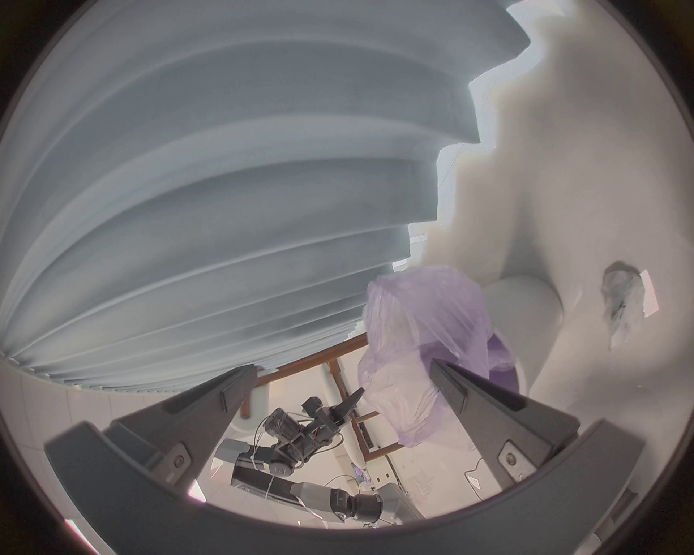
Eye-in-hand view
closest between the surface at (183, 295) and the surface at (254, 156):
the surface at (254, 156)
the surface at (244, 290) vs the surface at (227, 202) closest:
the surface at (227, 202)
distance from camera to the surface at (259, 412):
44 centimetres
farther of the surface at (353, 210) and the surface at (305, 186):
the surface at (353, 210)
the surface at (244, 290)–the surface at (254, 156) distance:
33 centimetres
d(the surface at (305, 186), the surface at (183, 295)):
42 centimetres
